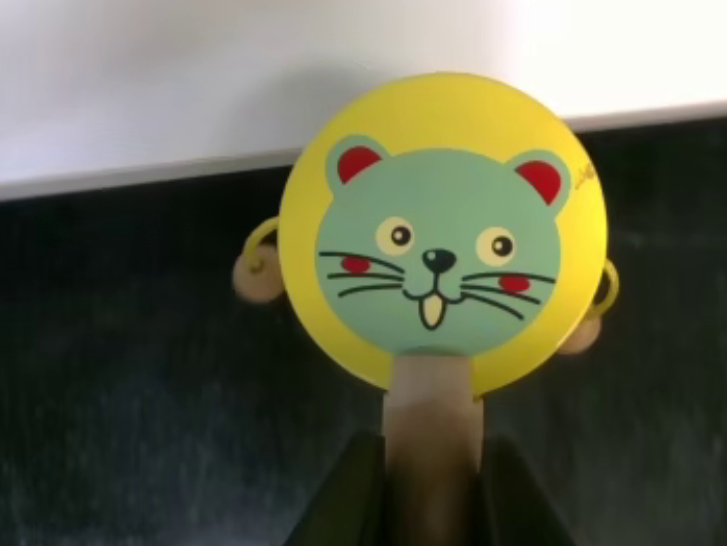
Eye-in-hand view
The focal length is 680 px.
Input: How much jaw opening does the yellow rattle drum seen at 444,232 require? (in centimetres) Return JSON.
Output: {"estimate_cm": 5.1}
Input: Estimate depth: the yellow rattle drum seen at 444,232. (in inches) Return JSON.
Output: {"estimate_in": 4.0}
